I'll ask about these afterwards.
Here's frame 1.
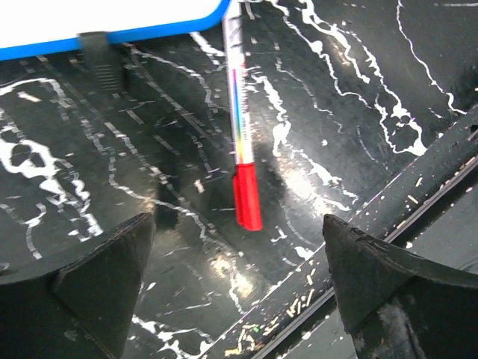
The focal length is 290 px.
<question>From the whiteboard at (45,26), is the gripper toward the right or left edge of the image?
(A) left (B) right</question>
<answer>B</answer>
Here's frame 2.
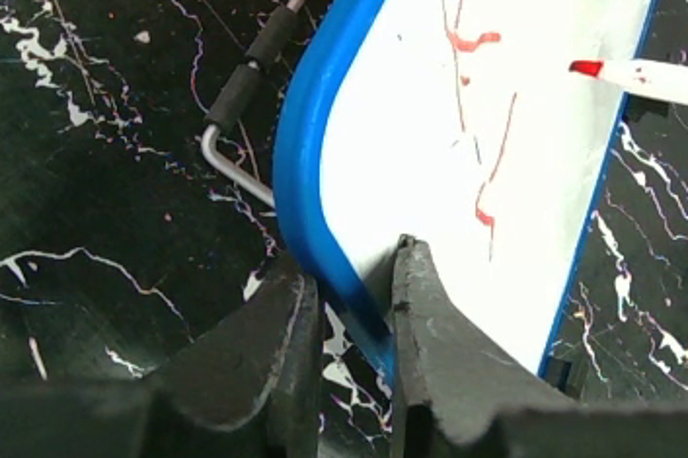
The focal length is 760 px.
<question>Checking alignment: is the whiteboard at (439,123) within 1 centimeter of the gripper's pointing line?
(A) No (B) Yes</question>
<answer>A</answer>
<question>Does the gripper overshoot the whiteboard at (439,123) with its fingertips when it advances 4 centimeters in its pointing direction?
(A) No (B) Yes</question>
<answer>B</answer>
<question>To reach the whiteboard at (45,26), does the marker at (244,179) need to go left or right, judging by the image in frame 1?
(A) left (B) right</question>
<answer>A</answer>
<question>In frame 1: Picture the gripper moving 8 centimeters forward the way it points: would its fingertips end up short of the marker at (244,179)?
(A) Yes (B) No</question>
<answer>B</answer>
